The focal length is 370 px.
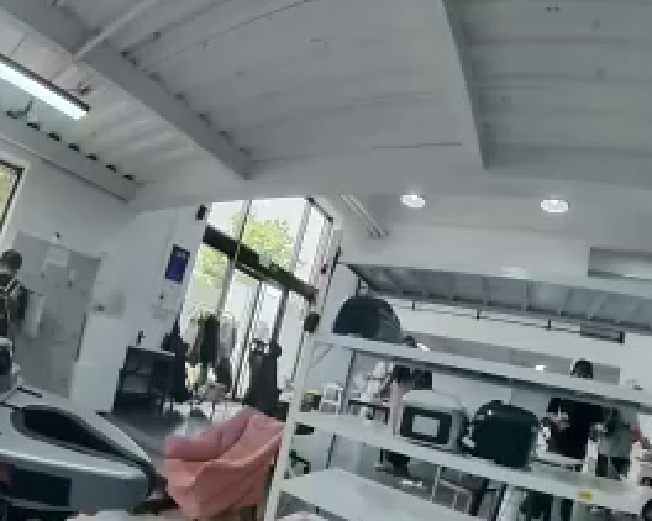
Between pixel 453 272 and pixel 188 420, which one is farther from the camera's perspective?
pixel 188 420

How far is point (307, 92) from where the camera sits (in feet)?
7.759

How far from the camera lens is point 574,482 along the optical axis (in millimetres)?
1157

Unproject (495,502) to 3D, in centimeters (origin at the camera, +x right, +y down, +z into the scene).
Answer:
(124.7, 170.7, 216.3)

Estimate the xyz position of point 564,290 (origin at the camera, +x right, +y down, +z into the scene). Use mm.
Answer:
(1059, 88, 1497)

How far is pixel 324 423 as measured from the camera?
5.447 feet

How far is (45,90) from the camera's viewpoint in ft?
6.442

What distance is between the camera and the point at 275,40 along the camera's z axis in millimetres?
1994

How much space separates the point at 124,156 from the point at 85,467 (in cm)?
421.6

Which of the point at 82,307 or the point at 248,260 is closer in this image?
the point at 82,307

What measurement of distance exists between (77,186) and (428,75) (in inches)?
141.20

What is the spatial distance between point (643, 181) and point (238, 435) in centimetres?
313.7

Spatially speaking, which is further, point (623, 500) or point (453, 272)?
point (453, 272)

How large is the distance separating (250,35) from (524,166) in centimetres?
173.3

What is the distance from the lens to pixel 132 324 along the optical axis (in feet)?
13.758

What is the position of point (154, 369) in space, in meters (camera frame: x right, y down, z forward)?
(-2.214, 1.298, 4.417)

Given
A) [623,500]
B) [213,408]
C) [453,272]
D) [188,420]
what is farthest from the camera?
[213,408]

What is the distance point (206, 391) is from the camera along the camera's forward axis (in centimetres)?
496.8

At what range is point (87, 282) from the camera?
3.518m

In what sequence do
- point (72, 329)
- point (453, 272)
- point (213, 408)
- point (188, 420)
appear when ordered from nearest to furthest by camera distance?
1. point (453, 272)
2. point (72, 329)
3. point (188, 420)
4. point (213, 408)

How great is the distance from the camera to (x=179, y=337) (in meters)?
4.769

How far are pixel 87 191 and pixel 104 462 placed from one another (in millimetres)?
4468

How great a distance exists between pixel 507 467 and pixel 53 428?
1.591 meters
